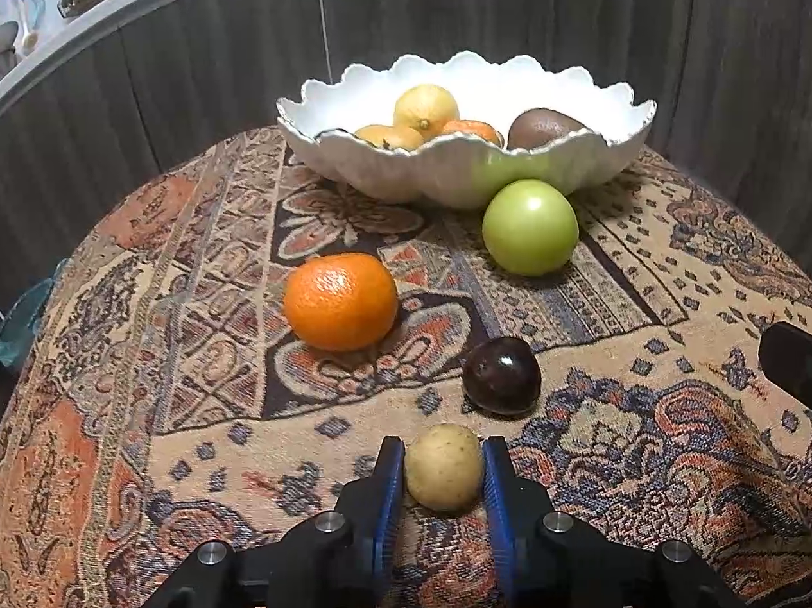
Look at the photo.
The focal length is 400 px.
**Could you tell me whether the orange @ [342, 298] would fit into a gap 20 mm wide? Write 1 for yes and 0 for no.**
0

